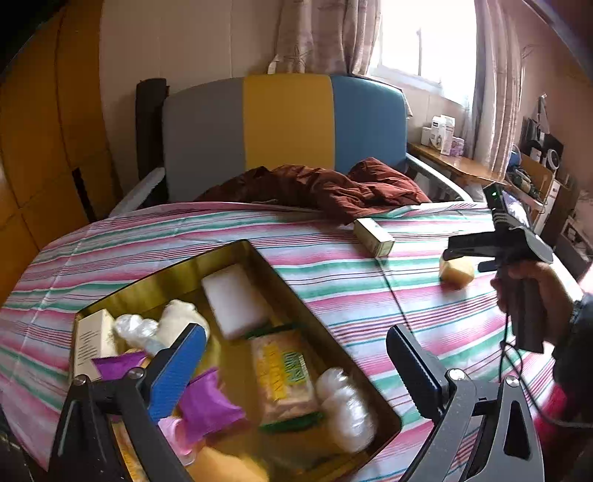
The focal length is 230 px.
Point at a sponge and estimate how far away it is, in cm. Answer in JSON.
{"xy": [458, 274], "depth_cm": 29.0}
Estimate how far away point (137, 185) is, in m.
0.70
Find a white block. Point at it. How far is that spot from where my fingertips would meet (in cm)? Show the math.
Where the fingertips would meet: at (295, 319), depth ≈ 13.1 cm
White block: at (234, 300), depth ≈ 25.7 cm
Ahead = object depth - fingertip depth = 25.7 - 13.1 = 12.6 cm
Right of the fingertips ≈ -7.1 cm
Down from the fingertips ≈ 1.3 cm
Total distance = sqrt(ahead^2 + right^2 + down^2) = sqrt(12.6^2 + (-7.1)^2 + 1.3^2) = 14.5 cm
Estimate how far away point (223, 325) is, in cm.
23.3
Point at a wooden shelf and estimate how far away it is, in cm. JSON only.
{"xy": [456, 163], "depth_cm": 89.8}
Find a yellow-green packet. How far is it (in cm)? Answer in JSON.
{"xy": [285, 375], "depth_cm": 18.5}
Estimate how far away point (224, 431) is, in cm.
16.1
